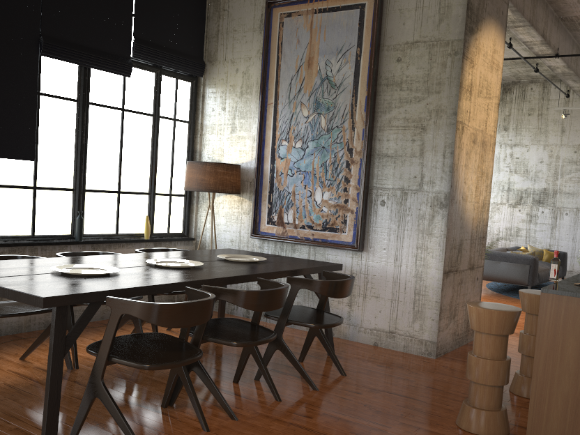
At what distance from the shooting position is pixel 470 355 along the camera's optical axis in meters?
4.79

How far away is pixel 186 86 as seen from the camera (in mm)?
8675

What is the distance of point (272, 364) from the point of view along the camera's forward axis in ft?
20.3

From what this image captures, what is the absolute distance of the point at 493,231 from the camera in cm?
1757

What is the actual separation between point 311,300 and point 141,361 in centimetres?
403

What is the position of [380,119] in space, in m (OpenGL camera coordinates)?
(1.05, 1.14, -7.29)

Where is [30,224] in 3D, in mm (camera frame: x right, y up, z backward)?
(-2886, -74, -6820)

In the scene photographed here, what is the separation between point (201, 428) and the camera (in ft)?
14.4

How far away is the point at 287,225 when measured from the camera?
794cm

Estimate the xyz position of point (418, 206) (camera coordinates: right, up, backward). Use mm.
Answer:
(1452, 120, -7014)

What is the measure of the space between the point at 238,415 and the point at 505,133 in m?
14.8

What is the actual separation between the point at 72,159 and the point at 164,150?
1.47 m

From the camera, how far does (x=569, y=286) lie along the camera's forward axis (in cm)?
395

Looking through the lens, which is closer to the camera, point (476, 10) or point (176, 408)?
point (176, 408)

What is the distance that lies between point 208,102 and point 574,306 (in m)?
6.23

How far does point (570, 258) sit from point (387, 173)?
1127 cm

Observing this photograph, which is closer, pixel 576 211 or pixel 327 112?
pixel 327 112

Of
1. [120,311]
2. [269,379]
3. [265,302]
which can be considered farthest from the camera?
[269,379]

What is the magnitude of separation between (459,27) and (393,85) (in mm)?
926

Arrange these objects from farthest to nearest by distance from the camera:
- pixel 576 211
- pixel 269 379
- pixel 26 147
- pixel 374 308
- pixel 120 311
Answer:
pixel 576 211 > pixel 374 308 > pixel 26 147 > pixel 269 379 > pixel 120 311

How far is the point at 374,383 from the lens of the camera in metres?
5.81

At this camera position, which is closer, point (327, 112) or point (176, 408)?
point (176, 408)

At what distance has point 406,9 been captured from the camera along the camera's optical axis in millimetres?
7130
